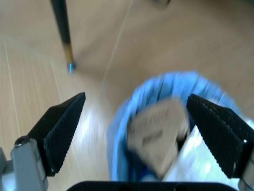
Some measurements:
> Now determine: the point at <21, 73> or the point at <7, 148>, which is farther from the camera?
the point at <21, 73>
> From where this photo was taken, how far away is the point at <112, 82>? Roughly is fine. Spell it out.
forty-seven centimetres
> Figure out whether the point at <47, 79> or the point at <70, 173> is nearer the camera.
the point at <70, 173>
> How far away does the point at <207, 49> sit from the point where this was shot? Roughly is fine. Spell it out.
fifty-five centimetres
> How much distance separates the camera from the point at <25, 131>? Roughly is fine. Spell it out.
thirty-nine centimetres
